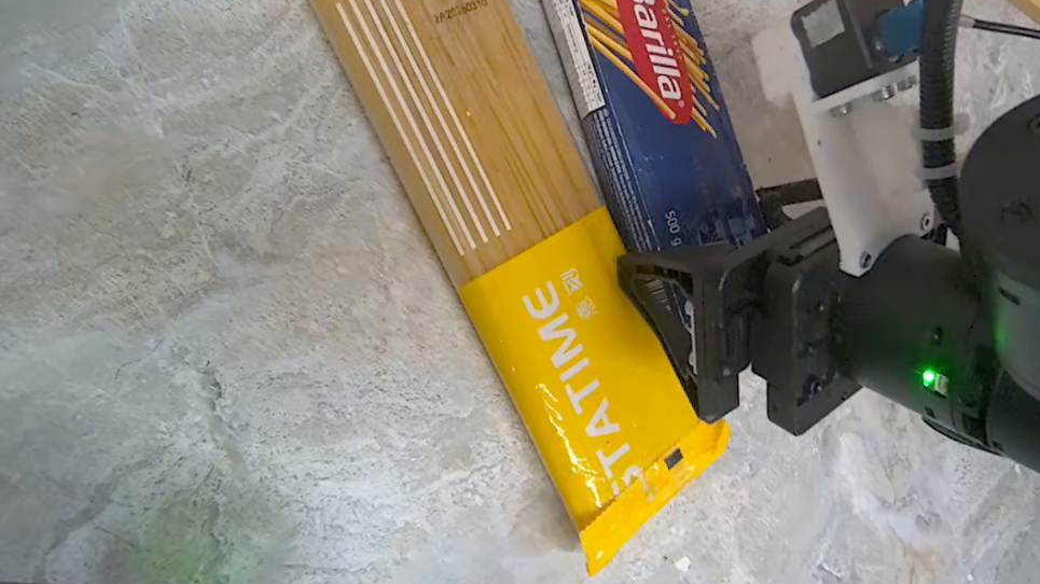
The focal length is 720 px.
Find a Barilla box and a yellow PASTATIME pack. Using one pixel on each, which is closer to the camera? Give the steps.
Barilla box: at (634, 53), depth ≈ 34.7 cm
Yellow PASTATIME pack: at (620, 434), depth ≈ 31.4 cm
Comparison: 31.4 < 34.7
Closer to the camera: yellow PASTATIME pack
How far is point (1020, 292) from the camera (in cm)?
17.0
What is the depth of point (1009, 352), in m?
0.191
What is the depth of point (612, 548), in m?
0.309
